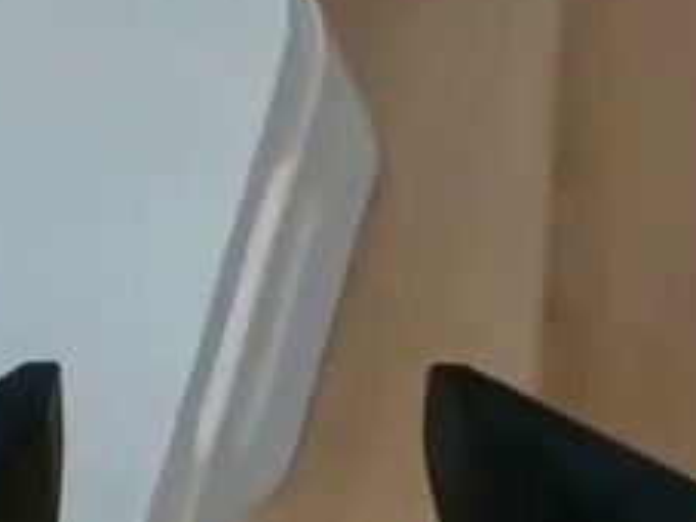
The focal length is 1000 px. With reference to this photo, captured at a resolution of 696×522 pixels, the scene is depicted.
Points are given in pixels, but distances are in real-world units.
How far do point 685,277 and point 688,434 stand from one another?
0.186 feet

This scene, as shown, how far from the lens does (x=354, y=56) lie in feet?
0.907

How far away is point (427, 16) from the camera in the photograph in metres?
0.273

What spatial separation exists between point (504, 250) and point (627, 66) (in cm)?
17.3

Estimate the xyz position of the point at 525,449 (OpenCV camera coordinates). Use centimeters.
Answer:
(1.4, 1.6, 8.7)

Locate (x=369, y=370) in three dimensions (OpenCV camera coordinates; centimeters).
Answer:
(0.4, 2.9, 26.7)

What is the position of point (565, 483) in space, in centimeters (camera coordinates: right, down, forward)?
(1.6, 1.7, 8.1)

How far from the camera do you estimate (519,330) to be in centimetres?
26.0

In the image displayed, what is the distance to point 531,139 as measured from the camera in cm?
26.4

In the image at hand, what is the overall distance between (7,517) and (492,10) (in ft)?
0.723

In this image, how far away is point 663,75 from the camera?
40.2 centimetres

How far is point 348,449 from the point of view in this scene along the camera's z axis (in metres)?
0.267

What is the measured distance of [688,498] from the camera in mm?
78

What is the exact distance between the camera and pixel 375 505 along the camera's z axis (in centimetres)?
26.4

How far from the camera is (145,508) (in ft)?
0.644
